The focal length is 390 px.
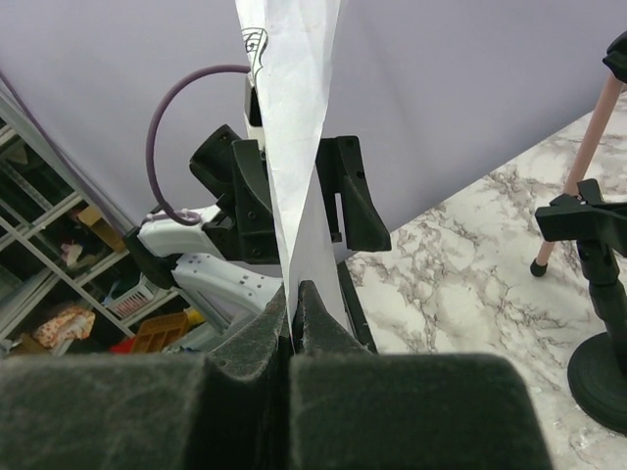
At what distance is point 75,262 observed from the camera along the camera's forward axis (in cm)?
231.2

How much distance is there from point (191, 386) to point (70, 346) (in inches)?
112.36

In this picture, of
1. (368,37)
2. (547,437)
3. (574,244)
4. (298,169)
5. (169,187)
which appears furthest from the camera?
(169,187)

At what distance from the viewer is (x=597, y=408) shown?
361 millimetres

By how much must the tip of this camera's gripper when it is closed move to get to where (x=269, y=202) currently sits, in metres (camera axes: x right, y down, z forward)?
(-0.029, -0.046, 0.137)

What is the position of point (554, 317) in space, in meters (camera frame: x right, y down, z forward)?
(0.294, 0.099, 0.468)

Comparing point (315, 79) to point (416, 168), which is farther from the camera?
point (416, 168)

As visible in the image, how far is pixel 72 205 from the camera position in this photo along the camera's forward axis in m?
2.170

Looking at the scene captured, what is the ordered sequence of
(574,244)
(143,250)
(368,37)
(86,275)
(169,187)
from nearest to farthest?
(574,244) < (143,250) < (368,37) < (169,187) < (86,275)

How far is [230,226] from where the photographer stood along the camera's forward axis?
0.447m

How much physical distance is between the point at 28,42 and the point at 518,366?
88.3 cm

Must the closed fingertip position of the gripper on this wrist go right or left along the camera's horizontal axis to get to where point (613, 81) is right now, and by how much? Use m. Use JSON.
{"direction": "right", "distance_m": 0.251}

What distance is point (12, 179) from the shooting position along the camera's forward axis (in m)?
2.113

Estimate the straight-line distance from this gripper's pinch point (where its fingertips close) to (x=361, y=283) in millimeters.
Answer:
609

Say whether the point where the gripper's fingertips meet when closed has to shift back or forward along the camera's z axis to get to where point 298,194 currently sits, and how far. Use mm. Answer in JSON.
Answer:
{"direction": "back", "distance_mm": 51}

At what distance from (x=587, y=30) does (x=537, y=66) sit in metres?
0.106

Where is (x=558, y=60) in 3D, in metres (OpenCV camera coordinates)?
(0.478, -0.350, 0.748)

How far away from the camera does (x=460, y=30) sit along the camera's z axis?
70.5cm

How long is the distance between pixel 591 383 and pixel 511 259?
231mm

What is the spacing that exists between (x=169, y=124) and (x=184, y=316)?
5.830 feet

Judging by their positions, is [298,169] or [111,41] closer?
[298,169]

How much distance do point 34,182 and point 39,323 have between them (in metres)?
0.864

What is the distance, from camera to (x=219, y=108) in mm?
713

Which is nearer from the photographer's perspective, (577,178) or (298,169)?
(298,169)

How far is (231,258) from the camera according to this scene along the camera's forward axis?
1.625ft

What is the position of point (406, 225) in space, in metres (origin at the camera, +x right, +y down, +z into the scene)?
(0.188, -0.026, 0.809)

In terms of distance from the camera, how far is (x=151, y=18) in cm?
63.9
